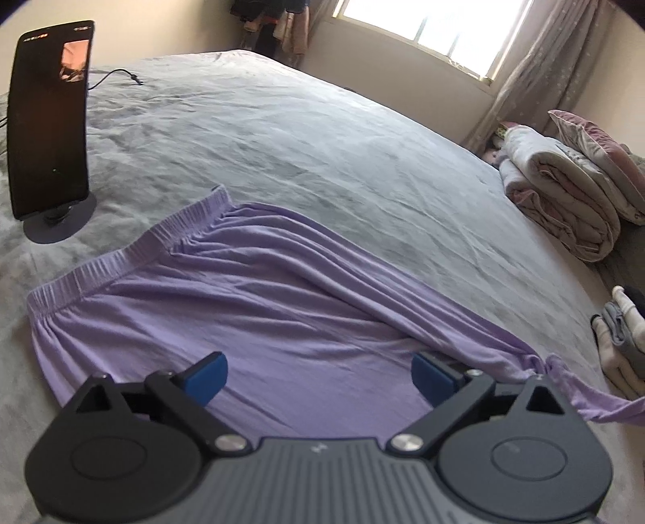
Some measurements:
The distance from the camera to point (167, 97) is 49.3 cm.
From where the picture was taken, point (324, 407) is about 18.5 cm away.
Of the pair point (86, 202) and point (265, 384), the one farther out is point (86, 202).
